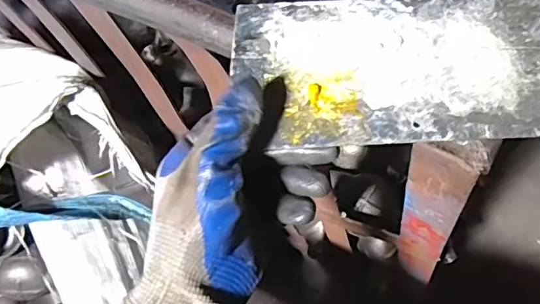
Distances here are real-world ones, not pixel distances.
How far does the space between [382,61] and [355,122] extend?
0.049 metres

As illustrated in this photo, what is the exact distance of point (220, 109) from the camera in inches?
10.89

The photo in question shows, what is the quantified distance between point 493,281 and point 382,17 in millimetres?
883

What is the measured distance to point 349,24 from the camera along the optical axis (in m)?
0.335

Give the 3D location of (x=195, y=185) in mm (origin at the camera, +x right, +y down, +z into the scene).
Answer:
(-37, 17, 265)

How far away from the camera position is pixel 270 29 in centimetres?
34.5

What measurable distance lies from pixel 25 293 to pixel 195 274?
65.8 centimetres

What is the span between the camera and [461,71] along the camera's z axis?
0.995 ft

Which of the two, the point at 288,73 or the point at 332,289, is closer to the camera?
the point at 288,73

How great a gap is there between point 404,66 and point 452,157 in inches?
2.63

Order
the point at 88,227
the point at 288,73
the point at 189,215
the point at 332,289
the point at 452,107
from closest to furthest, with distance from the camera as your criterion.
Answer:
the point at 189,215 < the point at 452,107 < the point at 288,73 < the point at 88,227 < the point at 332,289

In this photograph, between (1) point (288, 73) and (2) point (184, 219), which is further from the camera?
(1) point (288, 73)

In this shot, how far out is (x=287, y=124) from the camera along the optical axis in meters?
0.308

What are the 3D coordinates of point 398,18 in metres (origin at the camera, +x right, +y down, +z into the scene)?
(0.089, -0.093, 0.330)

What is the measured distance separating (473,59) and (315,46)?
10.6cm

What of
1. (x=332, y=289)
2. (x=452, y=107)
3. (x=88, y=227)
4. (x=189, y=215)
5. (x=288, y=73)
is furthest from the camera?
(x=332, y=289)

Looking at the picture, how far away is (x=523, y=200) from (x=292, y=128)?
90.5 centimetres

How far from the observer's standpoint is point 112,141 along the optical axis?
1.884 ft

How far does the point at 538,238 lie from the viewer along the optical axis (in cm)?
98.6

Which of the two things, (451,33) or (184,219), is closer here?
(184,219)

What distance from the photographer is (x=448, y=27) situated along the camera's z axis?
32.0 centimetres

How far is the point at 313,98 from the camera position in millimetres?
310

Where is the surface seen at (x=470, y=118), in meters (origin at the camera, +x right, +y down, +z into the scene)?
(0.122, -0.020, 0.287)
